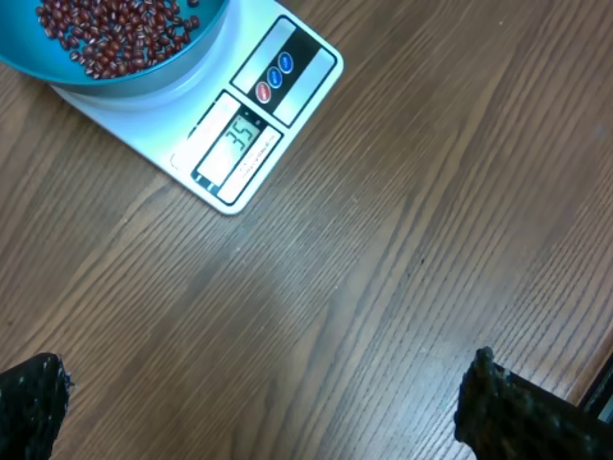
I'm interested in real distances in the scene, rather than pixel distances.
Any idea how far pixel (235,386) is from pixel (327,355)?
=> around 7.2cm
Please tell me the depth of pixel (164,119) as seen from the camera.
=> around 28.6cm
what depth is pixel (235,386) at
=> around 30.3cm
How far back from the lens is pixel (327,355)?
=> around 31.6cm
What depth does the camera see pixel (127,157) at?
=> around 30.3cm
Please compute the straight-line distance between pixel (127,157) and pixel (164,119).
=> around 4.5cm
How far apart are pixel (405,139) and pixel (442,136) in real space, point to point?
=> around 3.1cm
